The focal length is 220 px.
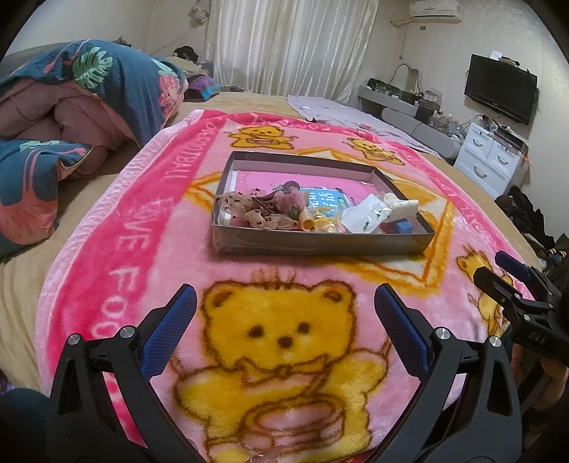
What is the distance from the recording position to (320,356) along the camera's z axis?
15.7 cm

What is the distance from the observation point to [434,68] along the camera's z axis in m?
1.57

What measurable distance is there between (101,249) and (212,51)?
109.75 inches

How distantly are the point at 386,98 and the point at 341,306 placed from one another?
2.74 m

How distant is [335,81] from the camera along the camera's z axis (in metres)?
2.39

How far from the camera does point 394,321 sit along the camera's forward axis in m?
0.09

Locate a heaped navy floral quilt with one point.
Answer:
(117,82)

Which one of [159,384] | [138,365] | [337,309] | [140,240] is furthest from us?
[140,240]

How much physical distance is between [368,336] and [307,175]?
0.32m

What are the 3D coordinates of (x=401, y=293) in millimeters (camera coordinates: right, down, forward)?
(135, 76, 218)

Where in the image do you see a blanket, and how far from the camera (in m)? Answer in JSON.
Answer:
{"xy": [117, 228], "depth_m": 0.237}

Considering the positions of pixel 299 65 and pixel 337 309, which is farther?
pixel 299 65

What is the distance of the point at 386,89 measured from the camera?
7.661 feet

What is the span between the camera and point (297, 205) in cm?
26.7

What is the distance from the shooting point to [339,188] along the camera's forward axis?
15.62 inches

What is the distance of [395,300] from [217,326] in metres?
0.14

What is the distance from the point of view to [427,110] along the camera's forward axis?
69.75 inches

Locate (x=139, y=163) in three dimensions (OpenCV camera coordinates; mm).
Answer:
(-293, -130, 364)

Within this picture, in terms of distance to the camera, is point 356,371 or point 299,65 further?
point 299,65

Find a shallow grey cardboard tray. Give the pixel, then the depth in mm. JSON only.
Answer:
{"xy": [319, 245], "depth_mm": 239}
